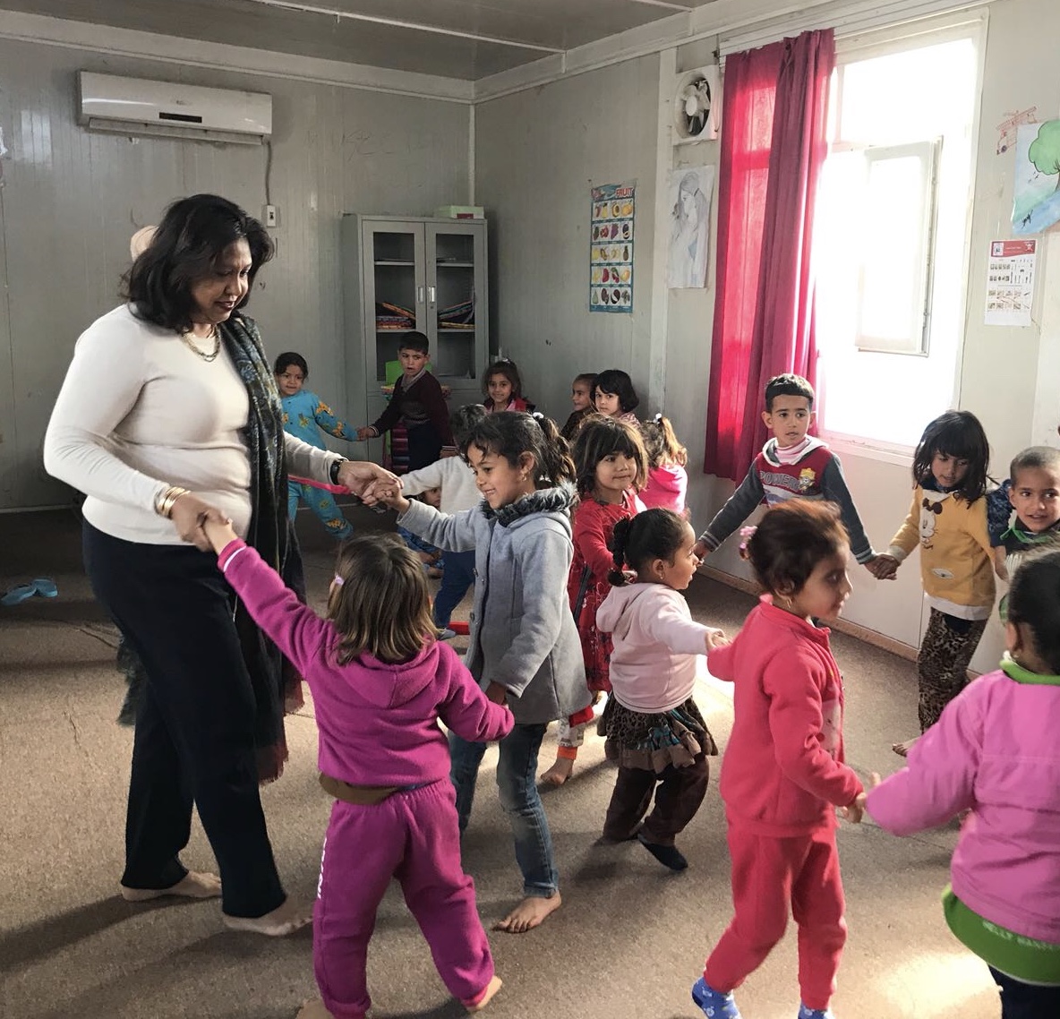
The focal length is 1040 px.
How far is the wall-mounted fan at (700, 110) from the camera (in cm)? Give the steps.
Edges: (699, 68), (697, 143)
True span ~ 36.6 cm
Span in pixels = sqrt((699 - 697)**2 + (143 - 68)**2) = 75 px
Distance = focal length * true span / span in pixels = 1040 * 36.6 / 75 = 507.5 cm
